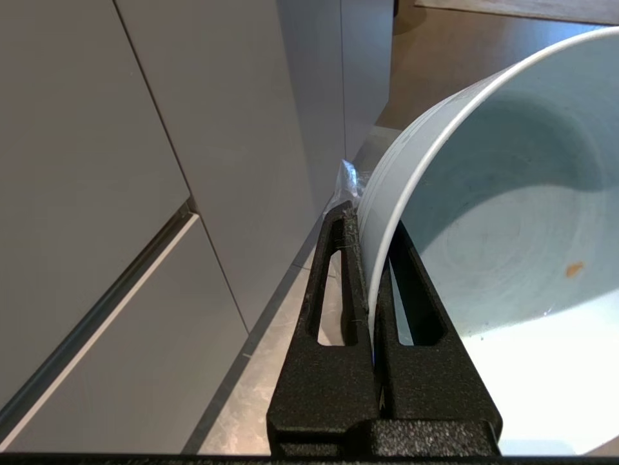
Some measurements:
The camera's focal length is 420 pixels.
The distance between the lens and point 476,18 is 178.2 cm.
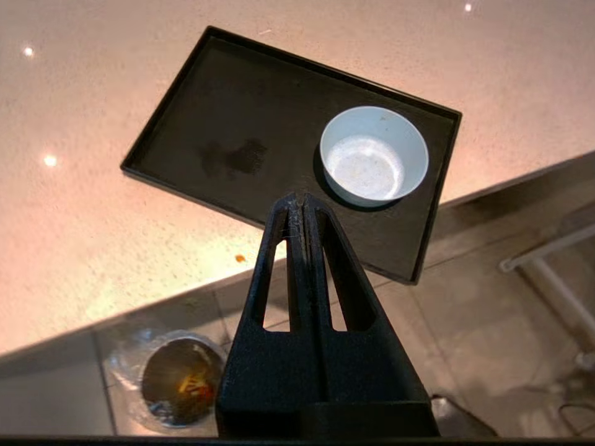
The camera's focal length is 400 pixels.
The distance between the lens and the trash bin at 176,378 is 93.7 cm.
